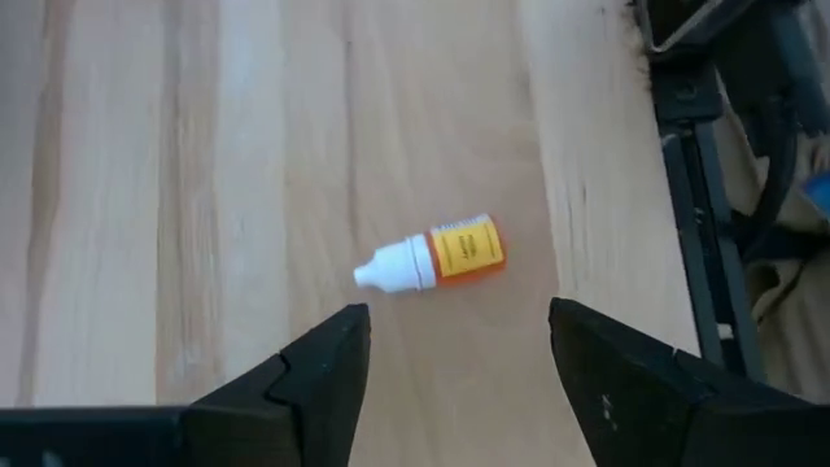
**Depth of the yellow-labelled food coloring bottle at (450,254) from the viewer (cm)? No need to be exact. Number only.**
13

